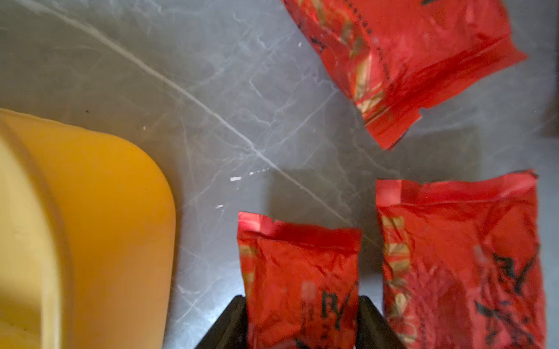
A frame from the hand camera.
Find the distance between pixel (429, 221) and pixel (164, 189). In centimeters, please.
12.6 centimeters
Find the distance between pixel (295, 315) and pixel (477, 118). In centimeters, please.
11.1 centimeters
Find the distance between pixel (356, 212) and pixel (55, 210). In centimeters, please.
10.9 centimeters
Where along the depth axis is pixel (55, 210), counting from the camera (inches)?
Somewhere near 2.6 inches.
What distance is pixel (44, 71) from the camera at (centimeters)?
14.4 centimeters or so.
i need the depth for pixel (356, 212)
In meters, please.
It's roughly 0.107 meters from the lens.
